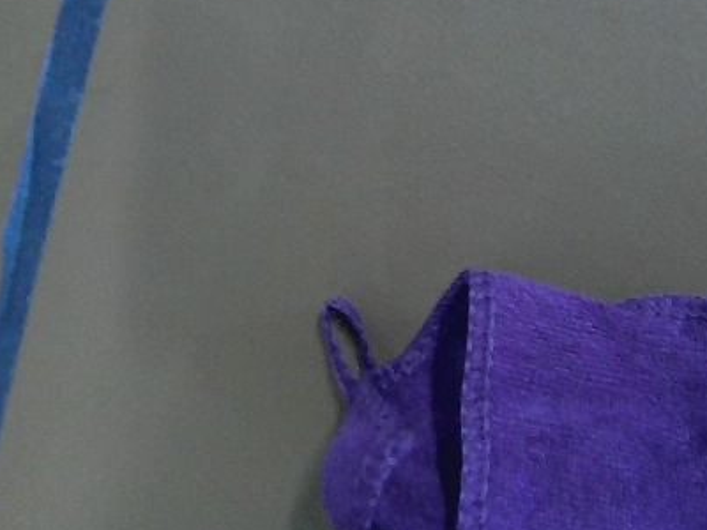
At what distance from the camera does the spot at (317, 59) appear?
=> About 7.4 inches
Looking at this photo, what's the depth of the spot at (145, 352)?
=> About 7.9 inches
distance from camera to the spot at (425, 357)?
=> About 7.4 inches
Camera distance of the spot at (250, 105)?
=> About 7.5 inches
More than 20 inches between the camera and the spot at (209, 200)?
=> No
